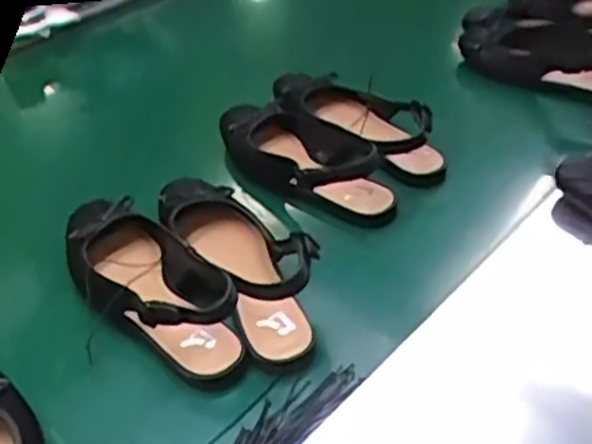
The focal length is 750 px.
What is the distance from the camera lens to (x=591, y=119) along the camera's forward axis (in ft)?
2.707

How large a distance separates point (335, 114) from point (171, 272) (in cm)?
35.9

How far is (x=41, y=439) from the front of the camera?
0.589 metres

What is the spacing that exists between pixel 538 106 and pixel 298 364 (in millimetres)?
539

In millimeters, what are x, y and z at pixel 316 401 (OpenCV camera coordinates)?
(16, 145, 609)

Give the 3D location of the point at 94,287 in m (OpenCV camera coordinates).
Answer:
(-0.188, 0.061, 0.702)

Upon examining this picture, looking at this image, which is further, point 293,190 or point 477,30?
point 477,30

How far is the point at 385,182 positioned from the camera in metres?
0.861

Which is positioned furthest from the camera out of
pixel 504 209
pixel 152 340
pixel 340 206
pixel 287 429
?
pixel 504 209

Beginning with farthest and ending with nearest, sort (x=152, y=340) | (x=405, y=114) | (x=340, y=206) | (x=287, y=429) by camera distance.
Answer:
(x=405, y=114)
(x=340, y=206)
(x=152, y=340)
(x=287, y=429)

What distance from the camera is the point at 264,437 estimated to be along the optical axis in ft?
1.927

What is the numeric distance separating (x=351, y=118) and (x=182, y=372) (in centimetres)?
45.7

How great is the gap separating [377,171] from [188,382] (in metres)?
0.329

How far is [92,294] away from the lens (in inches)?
27.91

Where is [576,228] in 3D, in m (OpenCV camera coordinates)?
(0.264, 0.006, 0.708)

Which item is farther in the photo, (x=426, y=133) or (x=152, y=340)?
(x=426, y=133)

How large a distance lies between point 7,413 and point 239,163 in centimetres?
40.8

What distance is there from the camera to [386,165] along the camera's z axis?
85.7cm

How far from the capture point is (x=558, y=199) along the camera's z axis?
0.746 metres

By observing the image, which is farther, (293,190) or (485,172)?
(485,172)

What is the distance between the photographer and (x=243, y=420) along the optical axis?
0.599 m

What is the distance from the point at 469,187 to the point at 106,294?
52.3 centimetres

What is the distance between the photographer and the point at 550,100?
3.174ft
